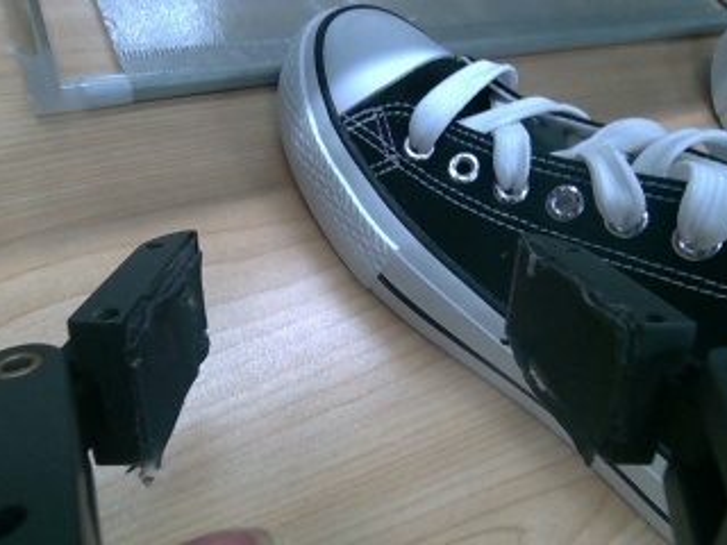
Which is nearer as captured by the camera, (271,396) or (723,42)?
(271,396)

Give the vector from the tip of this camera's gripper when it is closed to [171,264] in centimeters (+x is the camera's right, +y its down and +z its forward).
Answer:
(-3.2, 0.3, -2.1)

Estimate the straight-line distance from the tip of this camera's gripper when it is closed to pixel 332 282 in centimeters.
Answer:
6.8

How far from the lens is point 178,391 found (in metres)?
0.087

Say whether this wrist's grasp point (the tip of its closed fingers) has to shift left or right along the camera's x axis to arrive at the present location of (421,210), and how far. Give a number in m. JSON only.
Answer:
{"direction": "right", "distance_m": 0.021}

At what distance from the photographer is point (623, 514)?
0.164 meters

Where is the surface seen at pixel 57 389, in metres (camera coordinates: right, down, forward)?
(-0.041, 0.016, 0.063)

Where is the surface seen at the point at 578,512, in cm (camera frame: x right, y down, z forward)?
(6.7, 7.6, 16.0)

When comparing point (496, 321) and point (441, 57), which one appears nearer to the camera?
point (496, 321)

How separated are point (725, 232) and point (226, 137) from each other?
0.540 feet

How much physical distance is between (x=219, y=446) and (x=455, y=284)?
0.083 metres

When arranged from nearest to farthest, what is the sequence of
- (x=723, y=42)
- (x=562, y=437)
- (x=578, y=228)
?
(x=578, y=228) → (x=562, y=437) → (x=723, y=42)

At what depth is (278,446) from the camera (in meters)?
0.142

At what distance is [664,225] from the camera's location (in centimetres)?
13.5

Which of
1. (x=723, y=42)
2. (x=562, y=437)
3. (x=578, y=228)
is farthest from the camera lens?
(x=723, y=42)

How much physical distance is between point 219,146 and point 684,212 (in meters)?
0.154

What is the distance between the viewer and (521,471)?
0.528 feet

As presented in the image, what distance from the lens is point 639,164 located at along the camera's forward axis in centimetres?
14.0

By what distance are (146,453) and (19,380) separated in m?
0.022

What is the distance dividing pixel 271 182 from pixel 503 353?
104 millimetres

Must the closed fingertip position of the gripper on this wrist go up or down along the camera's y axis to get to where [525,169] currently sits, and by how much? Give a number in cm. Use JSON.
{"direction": "up", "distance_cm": 2.5}

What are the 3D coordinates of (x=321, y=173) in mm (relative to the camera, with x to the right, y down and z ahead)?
(-14, -33, 166)

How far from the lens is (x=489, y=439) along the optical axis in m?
0.163

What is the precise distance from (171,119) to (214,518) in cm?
14.5

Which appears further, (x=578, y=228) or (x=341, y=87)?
(x=341, y=87)

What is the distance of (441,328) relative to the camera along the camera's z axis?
0.161 metres

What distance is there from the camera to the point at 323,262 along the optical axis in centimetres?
17.8
